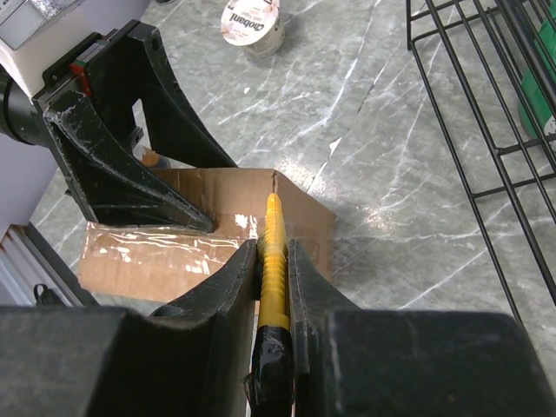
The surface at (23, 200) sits 28 in from the camera.
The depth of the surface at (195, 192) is 10 in.
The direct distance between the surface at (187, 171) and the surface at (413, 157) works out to 11 in.
